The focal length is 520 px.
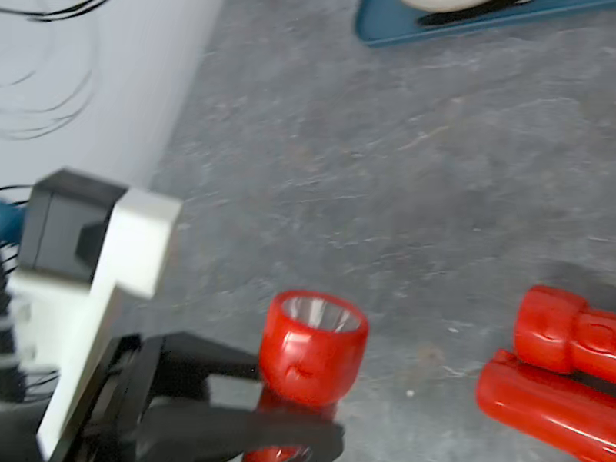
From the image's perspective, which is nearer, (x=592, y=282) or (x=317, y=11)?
(x=592, y=282)

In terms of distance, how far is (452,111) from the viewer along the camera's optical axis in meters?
0.421

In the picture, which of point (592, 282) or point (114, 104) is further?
point (114, 104)

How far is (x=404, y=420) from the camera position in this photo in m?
0.361

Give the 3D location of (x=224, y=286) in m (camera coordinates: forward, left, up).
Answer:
(0.554, 0.080, -0.053)

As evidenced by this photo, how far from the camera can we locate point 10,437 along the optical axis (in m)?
0.217

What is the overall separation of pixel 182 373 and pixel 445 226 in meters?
0.222

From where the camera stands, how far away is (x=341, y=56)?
54.8cm

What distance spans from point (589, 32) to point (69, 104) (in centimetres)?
62.4

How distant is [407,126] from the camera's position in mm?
451

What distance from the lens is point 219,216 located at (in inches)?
23.67

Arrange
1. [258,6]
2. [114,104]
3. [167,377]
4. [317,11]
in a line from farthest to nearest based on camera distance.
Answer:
[114,104]
[258,6]
[317,11]
[167,377]

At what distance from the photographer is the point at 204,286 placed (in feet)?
1.892

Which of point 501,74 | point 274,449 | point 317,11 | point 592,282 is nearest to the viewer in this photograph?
point 274,449

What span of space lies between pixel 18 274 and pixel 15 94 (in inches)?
22.40

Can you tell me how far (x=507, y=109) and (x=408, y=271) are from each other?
142mm

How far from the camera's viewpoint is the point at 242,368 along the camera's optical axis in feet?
0.836

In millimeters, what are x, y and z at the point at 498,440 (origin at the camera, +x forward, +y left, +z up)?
(310, -122, -125)

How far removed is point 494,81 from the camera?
40.1 centimetres

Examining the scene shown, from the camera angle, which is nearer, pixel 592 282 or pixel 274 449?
pixel 274 449

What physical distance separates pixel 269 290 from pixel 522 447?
0.273 m

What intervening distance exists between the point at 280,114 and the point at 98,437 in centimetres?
43.2

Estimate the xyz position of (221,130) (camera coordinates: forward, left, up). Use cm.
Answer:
(65.8, 9.7, 11.4)
